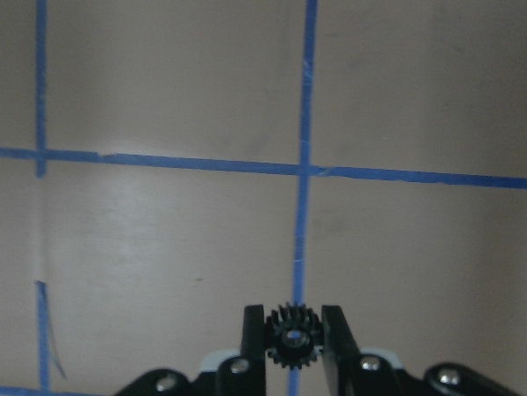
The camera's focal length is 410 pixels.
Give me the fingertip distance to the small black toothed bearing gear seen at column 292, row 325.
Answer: 23 millimeters.
